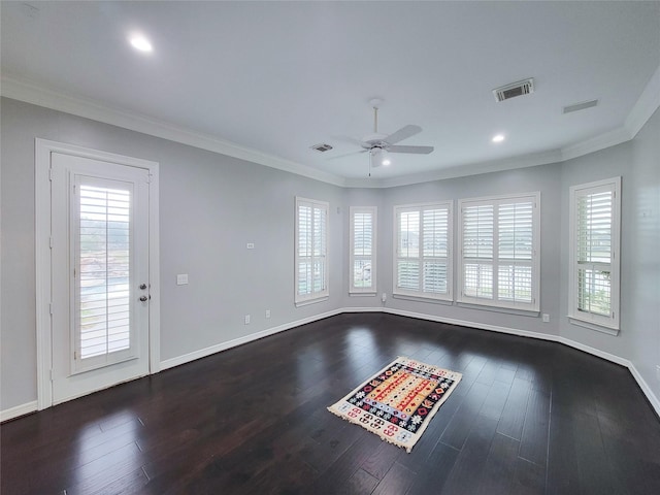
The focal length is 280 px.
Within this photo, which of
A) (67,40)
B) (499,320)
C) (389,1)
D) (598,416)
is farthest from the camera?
(499,320)

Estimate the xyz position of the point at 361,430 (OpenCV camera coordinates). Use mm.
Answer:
(251, 1463, 2262)

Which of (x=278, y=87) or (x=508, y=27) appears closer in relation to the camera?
(x=508, y=27)

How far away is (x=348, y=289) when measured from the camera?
19.9 ft

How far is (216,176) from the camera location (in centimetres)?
383

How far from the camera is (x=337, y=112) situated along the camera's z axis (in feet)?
9.78

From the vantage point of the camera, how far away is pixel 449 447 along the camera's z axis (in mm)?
2082

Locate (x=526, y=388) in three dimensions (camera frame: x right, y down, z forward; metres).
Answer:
(2.04, 1.46, 2.93)

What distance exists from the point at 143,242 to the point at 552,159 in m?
5.69

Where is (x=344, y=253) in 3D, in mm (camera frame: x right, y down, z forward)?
(319, 121, 6043)

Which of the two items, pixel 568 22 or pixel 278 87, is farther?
pixel 278 87

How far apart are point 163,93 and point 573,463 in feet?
14.4

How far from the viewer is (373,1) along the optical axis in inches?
63.8

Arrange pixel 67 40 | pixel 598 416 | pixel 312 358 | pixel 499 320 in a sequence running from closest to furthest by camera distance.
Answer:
pixel 67 40 → pixel 598 416 → pixel 312 358 → pixel 499 320

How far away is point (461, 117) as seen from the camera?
10.1ft

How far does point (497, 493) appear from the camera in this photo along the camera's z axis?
169 cm

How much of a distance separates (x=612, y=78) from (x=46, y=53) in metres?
4.43

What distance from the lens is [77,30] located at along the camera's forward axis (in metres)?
1.85

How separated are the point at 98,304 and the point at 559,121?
530cm

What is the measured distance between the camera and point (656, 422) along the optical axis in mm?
2379

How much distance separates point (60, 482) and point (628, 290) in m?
5.52

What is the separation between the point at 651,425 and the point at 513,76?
3.10m

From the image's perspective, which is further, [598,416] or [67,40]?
[598,416]
